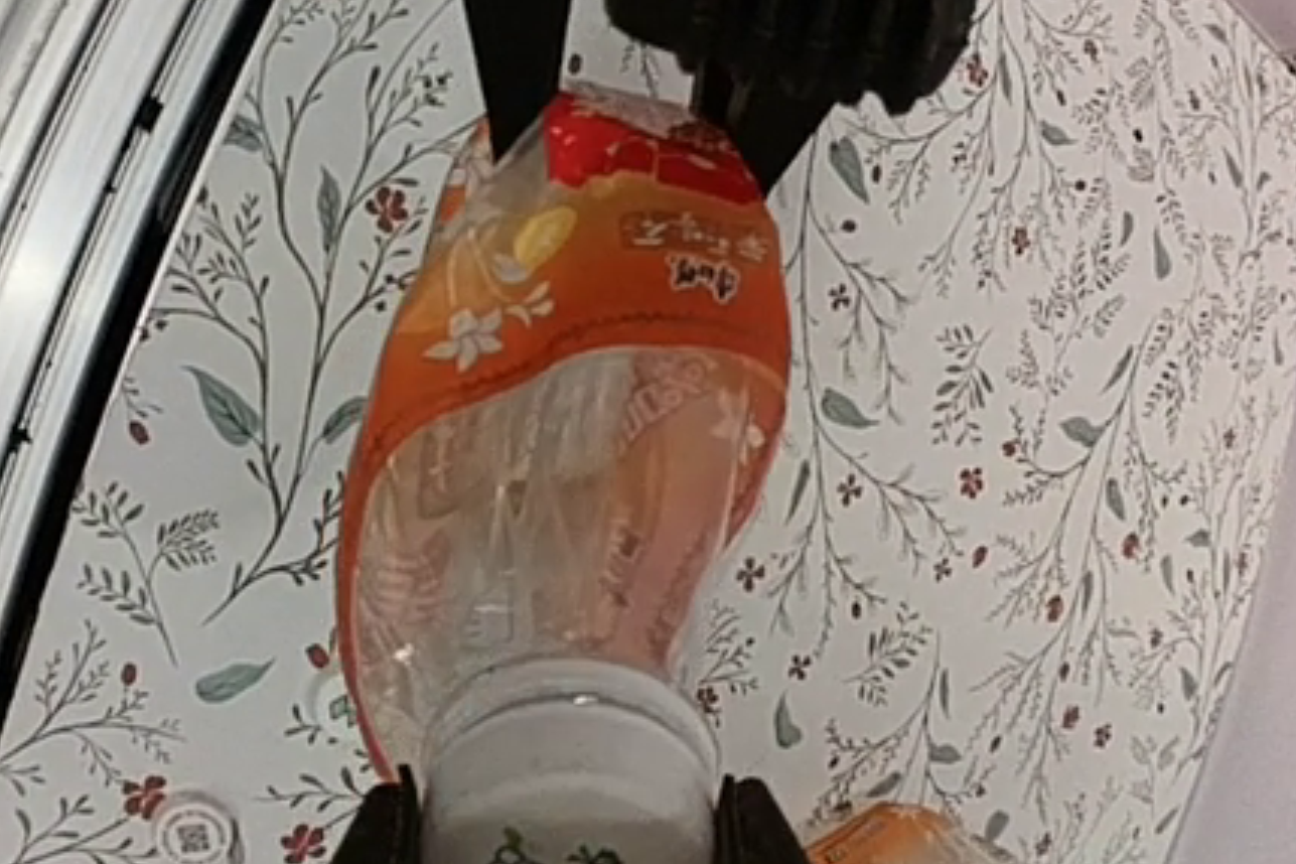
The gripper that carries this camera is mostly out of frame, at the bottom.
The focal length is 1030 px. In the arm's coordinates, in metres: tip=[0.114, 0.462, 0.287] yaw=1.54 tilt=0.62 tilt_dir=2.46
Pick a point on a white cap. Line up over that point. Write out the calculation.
White cap: pixel (572, 765)
Going straight down, the gripper lands at: (568, 825)
Gap right in the picture ~ -0.003 m
Gap up in the picture ~ 0.012 m
Picture right, in the arm's axes = (cos(yaw), sin(yaw)) = (cos(1.54), sin(1.54)) = (0.031, 1.000)
Picture up, in the arm's axes = (-sin(yaw), cos(yaw)) = (-1.000, 0.031)
Move = gap right * picture right + gap up * picture up = -0.003 * (0.031, 1.000) + 0.012 * (-1.000, 0.031) = (-0.012, -0.003) m
Target = tip + move = (0.114, 0.462) + (-0.012, -0.003) = (0.102, 0.459) m
Distance to move = sqrt((-0.012)**2 + (-0.003)**2) = 0.012 m
Lined up already (within 0.02 m)? 0.012 < 0.02, so yes
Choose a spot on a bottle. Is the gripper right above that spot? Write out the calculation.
Bottle: pixel (566, 442)
Going straight down, the gripper lands at: (568, 825)
Gap right in the picture ~ 0.013 m
Gap up in the picture ~ 0.036 m
Picture right, in the arm's axes = (cos(yaw), sin(yaw)) = (cos(1.54), sin(1.54)) = (0.031, 1.000)
Picture up, in the arm's axes = (-sin(yaw), cos(yaw)) = (-1.000, 0.031)
Move = gap right * picture right + gap up * picture up = 0.013 * (0.031, 1.000) + 0.036 * (-1.000, 0.031) = (-0.036, 0.014) m
Target = tip + move = (0.114, 0.462) + (-0.036, 0.014) = (0.078, 0.476) m
Distance to move = sqrt((-0.036)**2 + 0.014**2) = 0.039 m
Lined up (within 0.02 m)? 0.039 >= 0.02, so no
